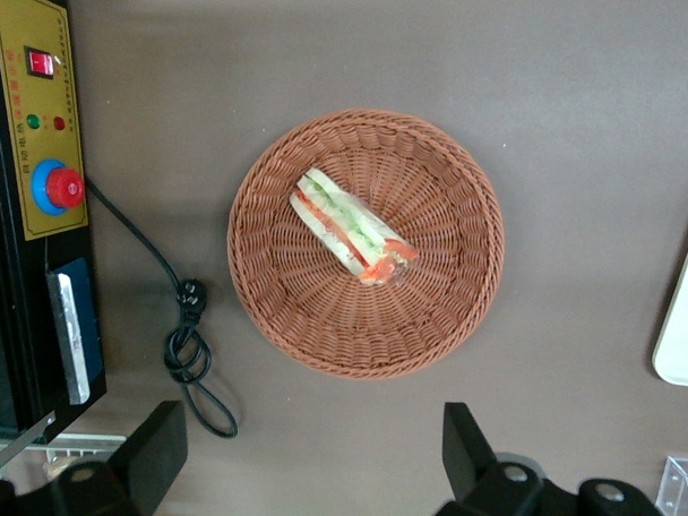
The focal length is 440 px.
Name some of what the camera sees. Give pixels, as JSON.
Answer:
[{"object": "looped black cable", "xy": [189, 342]}]

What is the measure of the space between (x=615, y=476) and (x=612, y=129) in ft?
1.464

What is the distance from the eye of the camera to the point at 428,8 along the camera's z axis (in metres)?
0.453

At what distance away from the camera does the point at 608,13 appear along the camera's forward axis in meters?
0.439

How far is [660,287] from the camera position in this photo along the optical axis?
1.644 feet

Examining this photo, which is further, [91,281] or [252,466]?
[252,466]

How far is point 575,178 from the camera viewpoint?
1.575ft

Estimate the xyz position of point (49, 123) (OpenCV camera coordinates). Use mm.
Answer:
(-302, -137, 455)

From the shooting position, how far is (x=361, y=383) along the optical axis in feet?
1.855

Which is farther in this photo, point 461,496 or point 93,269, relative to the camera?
point 93,269

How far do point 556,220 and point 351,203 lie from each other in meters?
0.243

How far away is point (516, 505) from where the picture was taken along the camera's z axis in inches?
3.58

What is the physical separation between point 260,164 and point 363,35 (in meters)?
0.175

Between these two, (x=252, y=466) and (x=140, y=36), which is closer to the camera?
(x=140, y=36)

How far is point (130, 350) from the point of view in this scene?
582mm

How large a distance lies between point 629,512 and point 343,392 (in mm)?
503

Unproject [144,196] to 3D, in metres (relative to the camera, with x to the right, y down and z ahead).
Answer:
(-0.239, -0.074, 0.529)

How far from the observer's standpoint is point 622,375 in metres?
0.531
